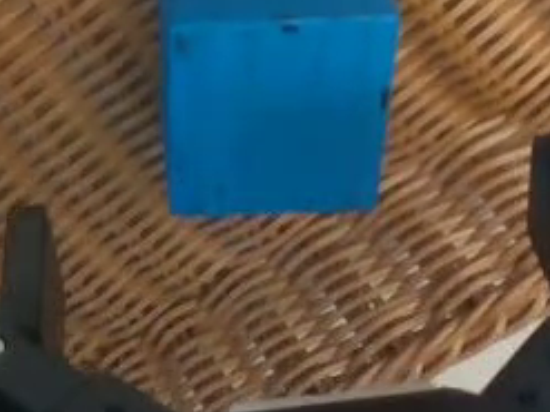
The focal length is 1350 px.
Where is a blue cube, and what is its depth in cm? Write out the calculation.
Pixel: (279, 7)
Edges: (164, 71), (395, 62)
Apparent span = sqrt((395 - 164)^2 + (71 - 62)^2) = 231 px
True span ≈ 5.1 cm
Depth = focal length * true span / apparent span = 1350 * 5.1 / 231 = 29.8 cm
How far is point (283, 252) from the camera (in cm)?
39.1
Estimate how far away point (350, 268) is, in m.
0.380
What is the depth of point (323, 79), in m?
0.302
